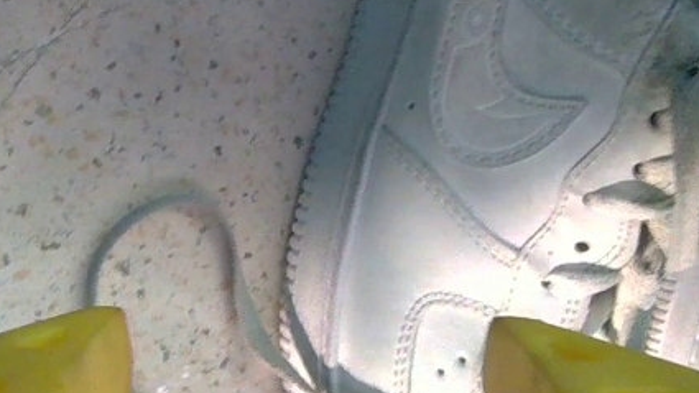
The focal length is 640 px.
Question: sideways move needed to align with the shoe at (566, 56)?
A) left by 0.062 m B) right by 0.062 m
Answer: B

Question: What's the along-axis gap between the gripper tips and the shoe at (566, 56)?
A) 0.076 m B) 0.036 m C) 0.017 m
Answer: A

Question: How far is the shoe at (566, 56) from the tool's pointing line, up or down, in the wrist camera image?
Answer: Up by 0.015 m.

